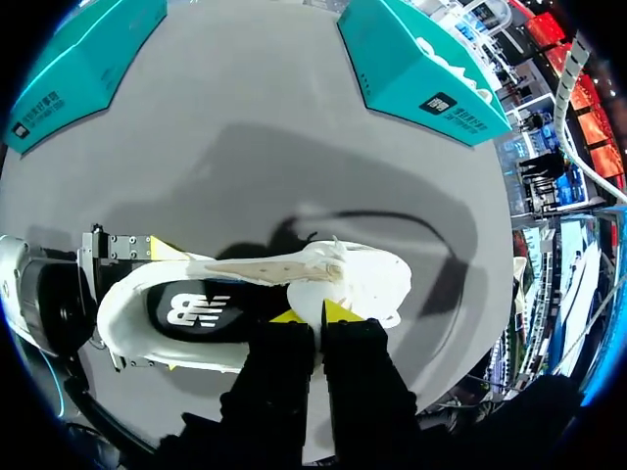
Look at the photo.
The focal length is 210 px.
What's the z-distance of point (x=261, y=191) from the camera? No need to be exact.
around 22 cm
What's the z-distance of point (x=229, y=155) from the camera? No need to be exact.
around 21 cm
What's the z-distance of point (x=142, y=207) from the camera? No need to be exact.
around 17 cm
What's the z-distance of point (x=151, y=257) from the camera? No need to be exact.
around 13 cm
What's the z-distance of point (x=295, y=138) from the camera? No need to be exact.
around 24 cm
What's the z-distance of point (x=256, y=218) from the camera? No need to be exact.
around 21 cm
